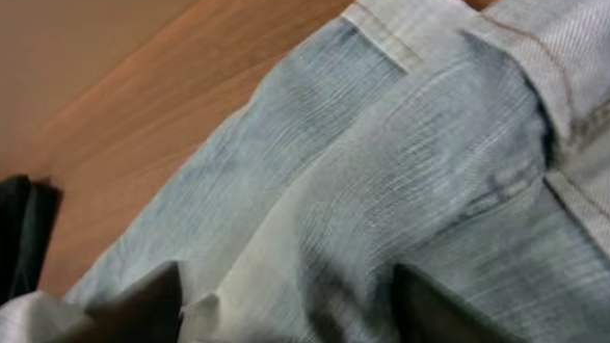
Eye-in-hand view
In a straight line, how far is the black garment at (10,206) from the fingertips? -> Approx. 42.2 centimeters
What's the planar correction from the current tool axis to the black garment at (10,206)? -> 31.9 centimeters left, then 13.6 centimeters down
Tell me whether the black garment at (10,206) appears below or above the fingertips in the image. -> Above
